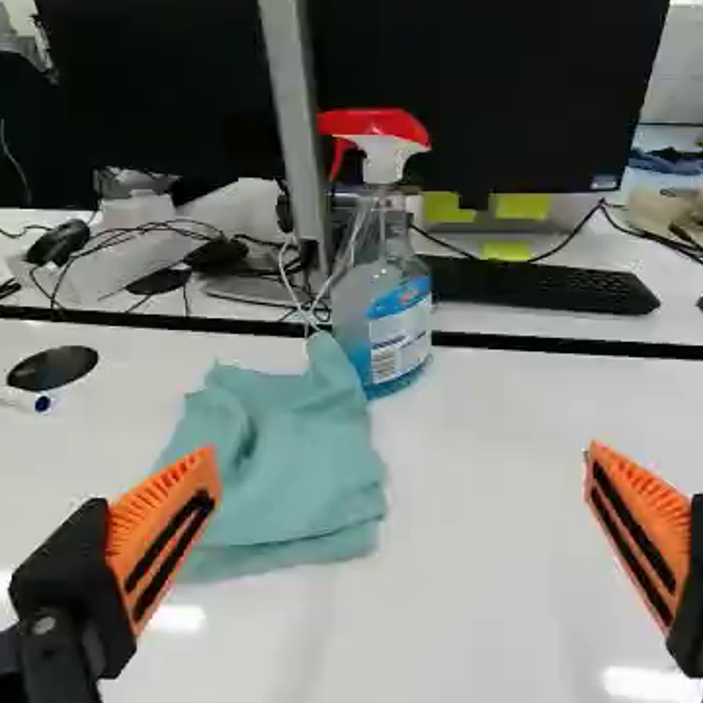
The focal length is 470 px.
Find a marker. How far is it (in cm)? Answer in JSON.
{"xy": [2, 395], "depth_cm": 47.3}
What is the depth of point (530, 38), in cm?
51.6
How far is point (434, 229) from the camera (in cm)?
87.8
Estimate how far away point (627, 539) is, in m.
0.15
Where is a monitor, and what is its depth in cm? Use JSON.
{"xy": [401, 26], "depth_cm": 50.6}
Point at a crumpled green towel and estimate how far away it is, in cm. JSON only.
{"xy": [284, 467], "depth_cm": 36.9}
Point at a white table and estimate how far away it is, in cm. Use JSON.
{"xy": [416, 670], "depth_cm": 27.7}
